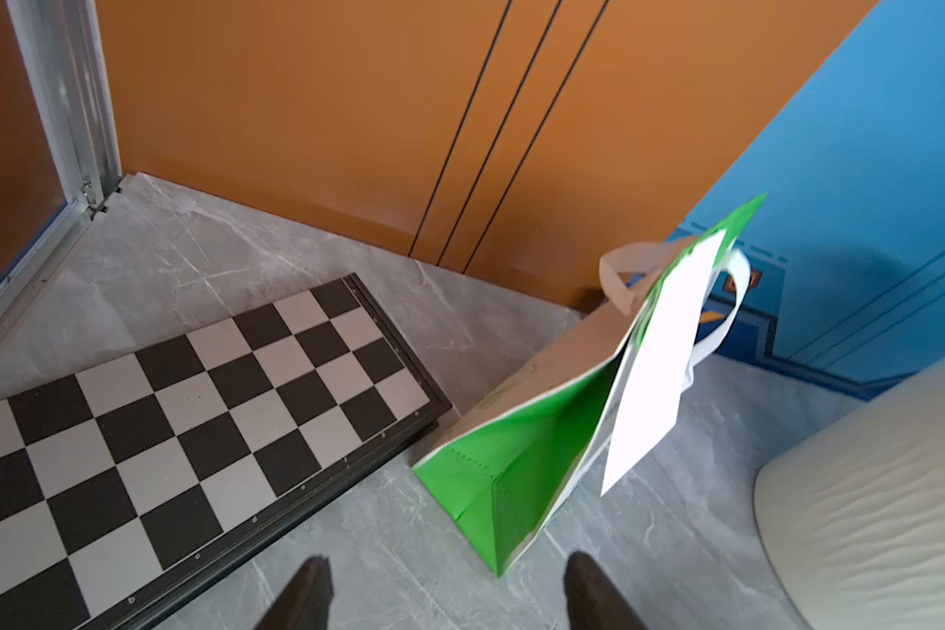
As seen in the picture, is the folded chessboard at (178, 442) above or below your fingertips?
above
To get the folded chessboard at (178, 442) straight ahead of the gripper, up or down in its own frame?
down
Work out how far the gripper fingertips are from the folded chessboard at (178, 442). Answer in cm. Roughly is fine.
approx. 29 centimeters
